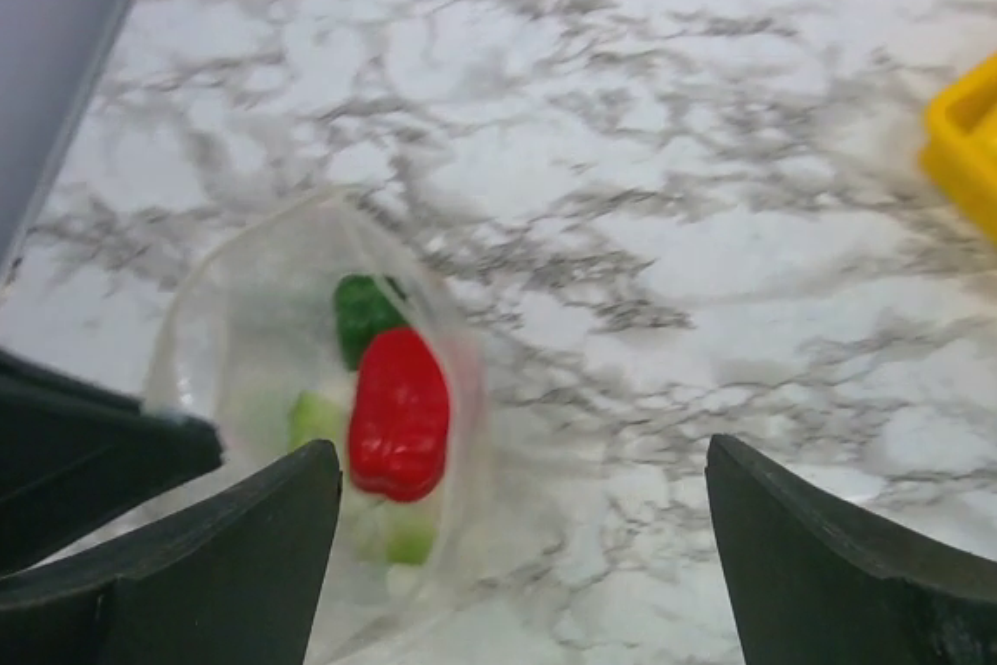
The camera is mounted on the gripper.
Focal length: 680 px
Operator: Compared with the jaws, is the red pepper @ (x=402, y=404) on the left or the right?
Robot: left
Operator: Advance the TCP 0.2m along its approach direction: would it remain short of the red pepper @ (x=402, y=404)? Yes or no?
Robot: no
